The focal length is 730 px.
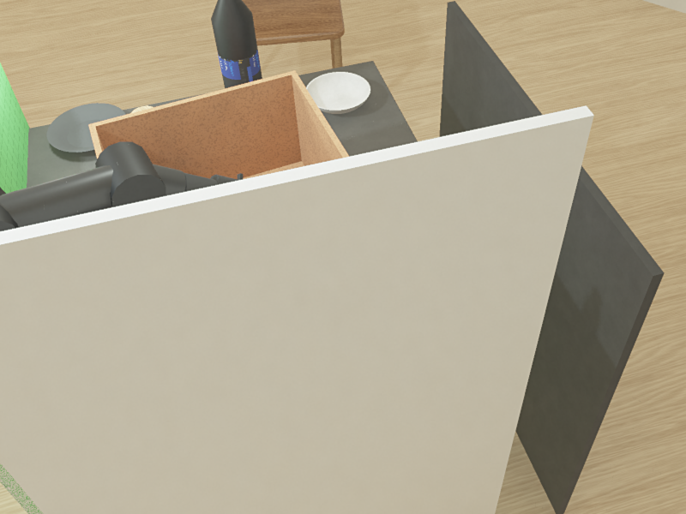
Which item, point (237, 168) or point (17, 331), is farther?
point (237, 168)

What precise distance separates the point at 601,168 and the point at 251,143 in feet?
5.542

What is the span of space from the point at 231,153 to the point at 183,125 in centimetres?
12.5

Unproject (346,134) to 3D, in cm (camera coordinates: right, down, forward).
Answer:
(0.7, -27.2, 163.4)

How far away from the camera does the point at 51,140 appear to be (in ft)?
5.384

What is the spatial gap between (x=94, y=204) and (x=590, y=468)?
1512 mm

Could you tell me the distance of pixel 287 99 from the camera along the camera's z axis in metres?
1.453

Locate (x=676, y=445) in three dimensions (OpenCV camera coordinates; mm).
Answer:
(895, 506, 1972)

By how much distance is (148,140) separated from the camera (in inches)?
55.10

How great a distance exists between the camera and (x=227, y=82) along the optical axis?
1.632 m

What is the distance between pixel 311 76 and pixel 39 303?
43.12 inches

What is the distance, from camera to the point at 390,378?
1.181m

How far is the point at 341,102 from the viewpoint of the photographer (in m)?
1.710

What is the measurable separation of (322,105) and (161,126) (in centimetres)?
44.6

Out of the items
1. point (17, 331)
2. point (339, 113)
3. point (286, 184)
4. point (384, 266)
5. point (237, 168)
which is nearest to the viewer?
point (286, 184)

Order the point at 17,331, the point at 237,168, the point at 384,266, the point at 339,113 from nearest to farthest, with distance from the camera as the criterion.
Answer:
the point at 17,331 → the point at 384,266 → the point at 237,168 → the point at 339,113

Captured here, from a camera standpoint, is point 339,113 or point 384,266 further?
point 339,113

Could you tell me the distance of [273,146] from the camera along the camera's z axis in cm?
152.1

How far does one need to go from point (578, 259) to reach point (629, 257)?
18.8 cm

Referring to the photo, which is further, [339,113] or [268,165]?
[339,113]

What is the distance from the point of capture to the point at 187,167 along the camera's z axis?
1.476 metres

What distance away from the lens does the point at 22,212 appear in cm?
93.0

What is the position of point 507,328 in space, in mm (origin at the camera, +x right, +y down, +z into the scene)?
(261, 114, 1168)
